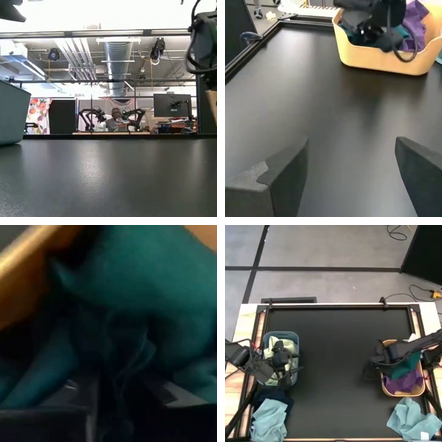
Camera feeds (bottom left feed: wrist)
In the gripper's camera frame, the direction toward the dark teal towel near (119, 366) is up.
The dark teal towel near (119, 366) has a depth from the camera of 8.7 cm.
